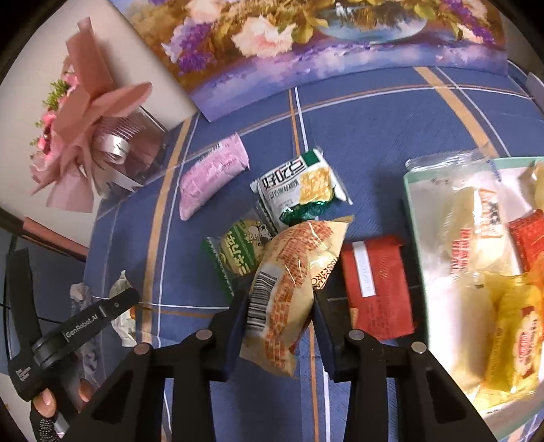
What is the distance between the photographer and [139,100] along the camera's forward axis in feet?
0.672

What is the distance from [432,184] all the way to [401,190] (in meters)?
0.046

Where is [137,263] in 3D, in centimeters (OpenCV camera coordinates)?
(-20.9, 6.2, 27.8)

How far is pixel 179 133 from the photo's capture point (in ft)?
1.255

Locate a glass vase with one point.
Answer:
(144, 143)

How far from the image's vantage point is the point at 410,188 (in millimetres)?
122

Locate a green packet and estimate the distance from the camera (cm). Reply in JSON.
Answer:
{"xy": [238, 251], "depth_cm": 17.7}

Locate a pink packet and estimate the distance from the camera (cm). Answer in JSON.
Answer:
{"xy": [211, 178], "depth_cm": 22.3}

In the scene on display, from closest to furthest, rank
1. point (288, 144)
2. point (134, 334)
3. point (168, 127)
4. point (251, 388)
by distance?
1. point (251, 388)
2. point (134, 334)
3. point (288, 144)
4. point (168, 127)

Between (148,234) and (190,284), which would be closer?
(190,284)

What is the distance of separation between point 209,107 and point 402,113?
28.7 centimetres

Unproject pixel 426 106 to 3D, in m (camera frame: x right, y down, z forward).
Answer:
(0.177, -0.139, 0.171)

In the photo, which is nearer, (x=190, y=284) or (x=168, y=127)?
(x=190, y=284)

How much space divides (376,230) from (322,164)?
69 millimetres

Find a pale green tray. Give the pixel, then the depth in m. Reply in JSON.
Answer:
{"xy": [412, 202], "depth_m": 0.119}

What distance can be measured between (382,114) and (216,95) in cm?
24.7

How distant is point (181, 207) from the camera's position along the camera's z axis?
23.7cm

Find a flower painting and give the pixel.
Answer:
(308, 36)

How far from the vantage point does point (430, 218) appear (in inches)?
4.22

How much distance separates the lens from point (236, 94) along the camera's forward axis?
290mm

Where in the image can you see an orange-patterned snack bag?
[294, 275]

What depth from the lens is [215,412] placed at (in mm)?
141

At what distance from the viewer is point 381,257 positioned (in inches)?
4.79
